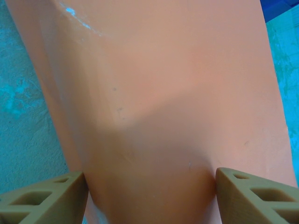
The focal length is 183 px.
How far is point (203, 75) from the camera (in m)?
0.102
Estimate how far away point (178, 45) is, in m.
0.095
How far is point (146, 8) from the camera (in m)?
0.086
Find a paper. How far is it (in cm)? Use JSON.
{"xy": [159, 93], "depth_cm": 8.6}
